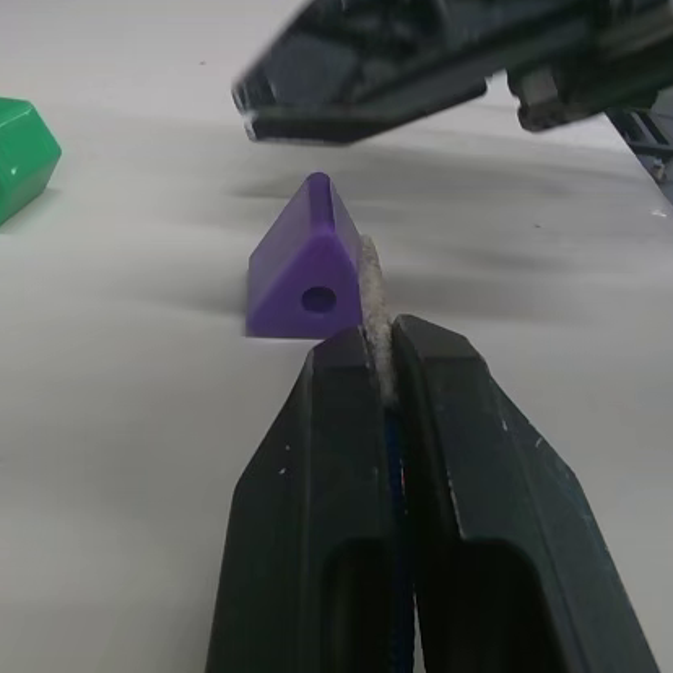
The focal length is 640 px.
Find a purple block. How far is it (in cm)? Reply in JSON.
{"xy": [309, 259], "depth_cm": 13.5}
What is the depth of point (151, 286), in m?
0.16
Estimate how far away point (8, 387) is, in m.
0.13
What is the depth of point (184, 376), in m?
0.13
